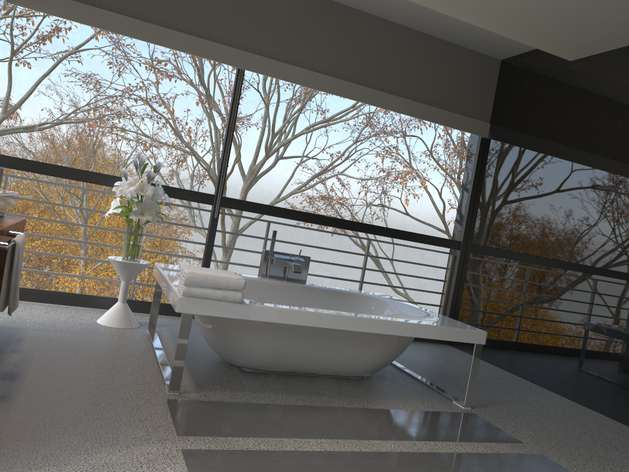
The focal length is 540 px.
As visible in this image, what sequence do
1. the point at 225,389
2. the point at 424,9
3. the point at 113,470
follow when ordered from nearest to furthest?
the point at 113,470, the point at 225,389, the point at 424,9

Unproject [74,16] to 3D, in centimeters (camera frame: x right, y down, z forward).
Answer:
(-183, -163, 415)

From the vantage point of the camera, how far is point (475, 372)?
3.46 m

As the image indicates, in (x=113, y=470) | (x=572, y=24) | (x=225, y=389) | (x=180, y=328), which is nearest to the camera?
(x=113, y=470)

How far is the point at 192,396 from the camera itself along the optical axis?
2803 mm

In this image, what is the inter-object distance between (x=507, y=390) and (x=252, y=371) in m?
2.02

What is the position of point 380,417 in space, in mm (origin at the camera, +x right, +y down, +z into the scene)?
(363, 1028, 2996)

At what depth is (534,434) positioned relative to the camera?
318 centimetres

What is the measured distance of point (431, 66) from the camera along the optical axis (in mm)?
5334

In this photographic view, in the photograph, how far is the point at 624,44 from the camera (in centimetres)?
423

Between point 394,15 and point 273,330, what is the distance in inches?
129

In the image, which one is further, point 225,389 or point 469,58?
point 469,58

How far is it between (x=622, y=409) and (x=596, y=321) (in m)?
0.63

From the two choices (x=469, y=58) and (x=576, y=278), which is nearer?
(x=576, y=278)

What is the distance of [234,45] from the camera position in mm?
4623

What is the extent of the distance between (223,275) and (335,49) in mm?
2872

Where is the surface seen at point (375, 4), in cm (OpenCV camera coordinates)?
(54, -201, 484)

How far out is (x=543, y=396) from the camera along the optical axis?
418 cm

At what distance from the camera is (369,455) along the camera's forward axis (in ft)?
8.04

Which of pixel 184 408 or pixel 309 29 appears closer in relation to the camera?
pixel 184 408

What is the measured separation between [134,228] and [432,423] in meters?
2.44

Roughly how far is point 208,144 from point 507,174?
3.31 metres

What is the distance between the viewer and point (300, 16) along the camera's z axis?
15.8ft
